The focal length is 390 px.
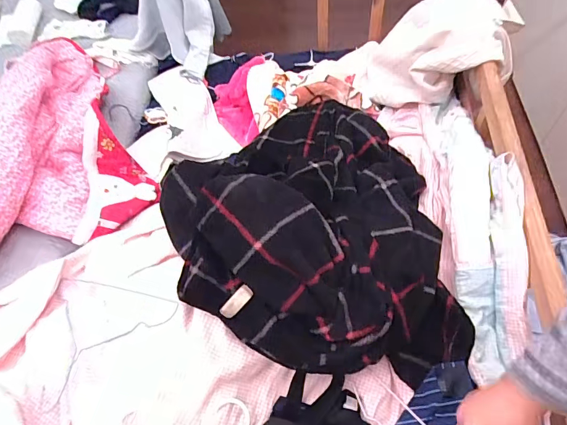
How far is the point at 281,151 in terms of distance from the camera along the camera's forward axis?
817 millimetres

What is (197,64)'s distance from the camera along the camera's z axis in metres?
1.279

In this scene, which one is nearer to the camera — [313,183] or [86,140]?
[313,183]

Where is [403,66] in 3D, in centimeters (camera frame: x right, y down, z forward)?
(31.5, -38.5, 103.1)

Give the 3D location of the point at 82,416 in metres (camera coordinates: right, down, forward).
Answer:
(-0.322, 0.326, 0.628)

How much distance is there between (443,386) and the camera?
2.000ft

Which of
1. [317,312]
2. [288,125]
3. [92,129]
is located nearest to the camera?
[317,312]

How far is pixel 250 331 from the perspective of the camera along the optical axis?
0.570 meters

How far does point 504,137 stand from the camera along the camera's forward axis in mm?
797

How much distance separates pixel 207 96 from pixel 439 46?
2.254 ft

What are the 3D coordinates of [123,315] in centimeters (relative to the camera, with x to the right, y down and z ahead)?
(-25.8, 16.7, 63.1)

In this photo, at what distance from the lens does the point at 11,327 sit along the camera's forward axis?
740 mm

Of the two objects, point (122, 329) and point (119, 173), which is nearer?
point (122, 329)

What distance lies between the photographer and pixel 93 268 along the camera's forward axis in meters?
0.786

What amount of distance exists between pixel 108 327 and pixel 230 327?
21.2cm

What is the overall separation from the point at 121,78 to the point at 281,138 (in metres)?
0.675

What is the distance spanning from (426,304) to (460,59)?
57.3 centimetres

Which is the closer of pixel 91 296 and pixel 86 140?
pixel 91 296

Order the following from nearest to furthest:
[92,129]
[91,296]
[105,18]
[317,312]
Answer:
1. [317,312]
2. [91,296]
3. [92,129]
4. [105,18]

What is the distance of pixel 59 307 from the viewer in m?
0.774

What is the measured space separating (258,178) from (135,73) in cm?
88.6

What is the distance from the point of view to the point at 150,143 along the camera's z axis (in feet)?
3.722

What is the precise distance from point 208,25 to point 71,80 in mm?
454
